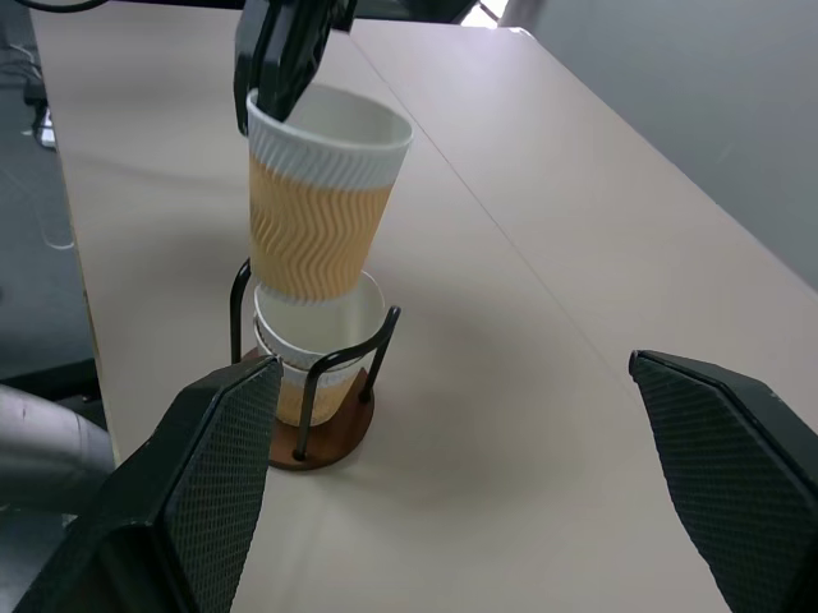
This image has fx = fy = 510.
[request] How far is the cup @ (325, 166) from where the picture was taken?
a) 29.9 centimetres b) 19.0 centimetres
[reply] b)
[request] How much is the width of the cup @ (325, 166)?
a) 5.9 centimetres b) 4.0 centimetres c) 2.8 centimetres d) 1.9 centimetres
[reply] a)
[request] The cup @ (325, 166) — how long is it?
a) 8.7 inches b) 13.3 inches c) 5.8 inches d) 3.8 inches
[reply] d)
